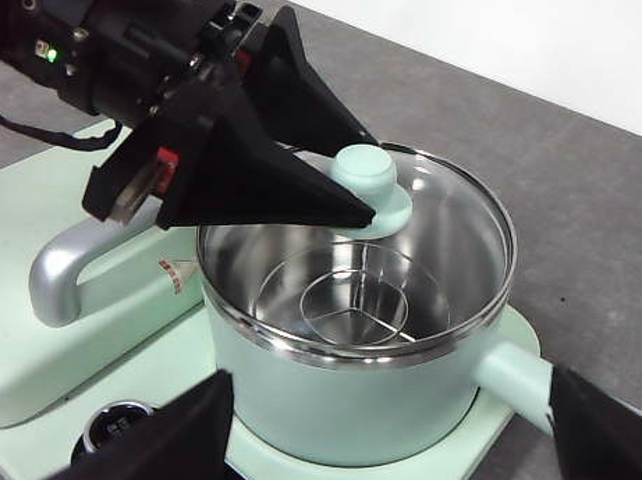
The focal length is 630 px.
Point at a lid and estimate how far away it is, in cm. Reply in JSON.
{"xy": [332, 297], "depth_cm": 36.1}
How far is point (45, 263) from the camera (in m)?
0.309
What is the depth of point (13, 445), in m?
0.306
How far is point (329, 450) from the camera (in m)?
0.304
